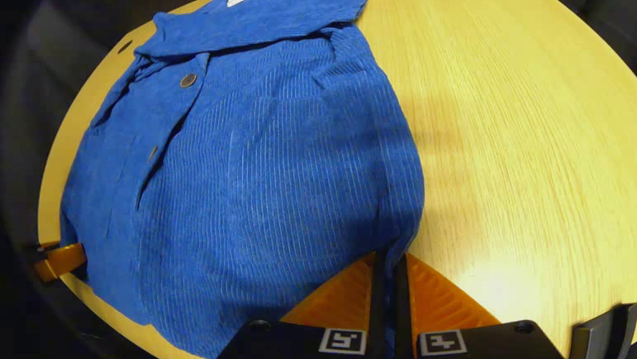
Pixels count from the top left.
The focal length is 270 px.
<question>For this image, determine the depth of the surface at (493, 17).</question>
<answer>0.214m.</answer>
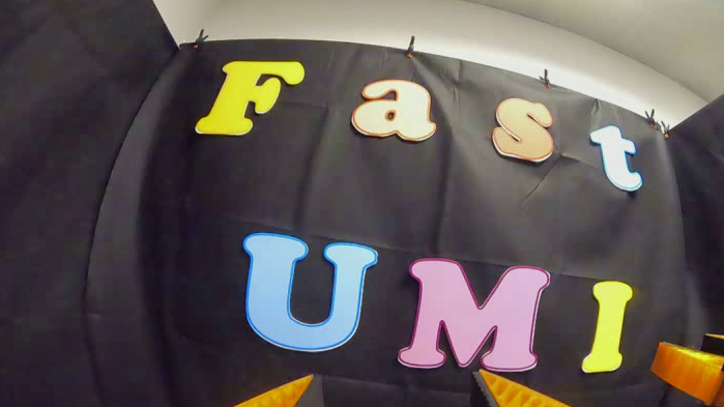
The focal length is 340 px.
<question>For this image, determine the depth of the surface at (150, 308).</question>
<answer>0.741m.</answer>
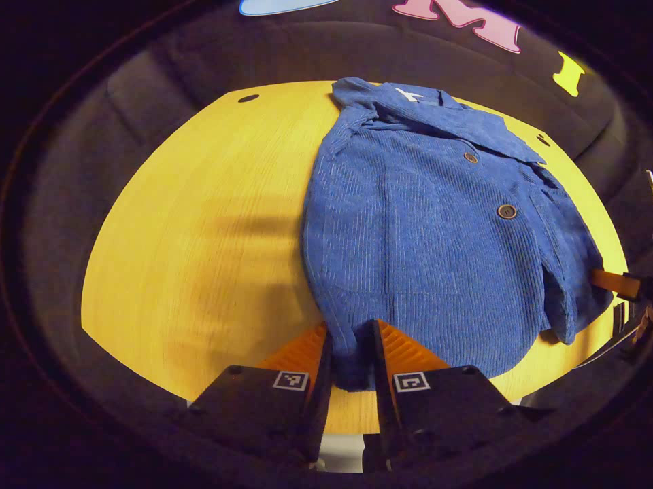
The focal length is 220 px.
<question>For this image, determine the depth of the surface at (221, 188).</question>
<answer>0.230m.</answer>
